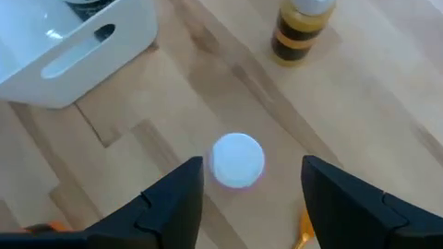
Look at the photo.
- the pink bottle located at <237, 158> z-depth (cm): 15
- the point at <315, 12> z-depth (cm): 18
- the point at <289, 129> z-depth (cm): 25
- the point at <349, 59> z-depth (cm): 26
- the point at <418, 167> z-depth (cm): 24
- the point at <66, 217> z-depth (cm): 24
